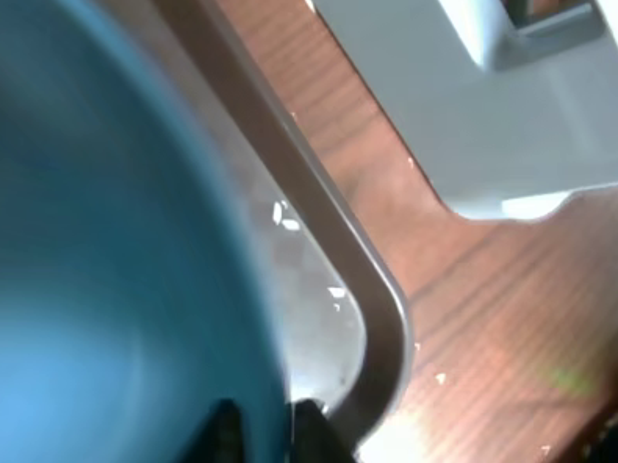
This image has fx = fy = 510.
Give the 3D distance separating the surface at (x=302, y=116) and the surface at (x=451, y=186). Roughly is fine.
7 centimeters

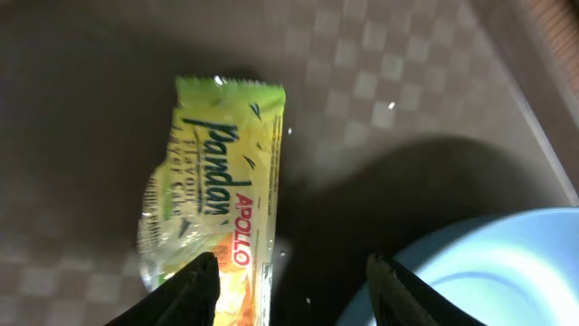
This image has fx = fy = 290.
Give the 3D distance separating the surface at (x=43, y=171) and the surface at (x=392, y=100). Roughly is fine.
16 centimeters

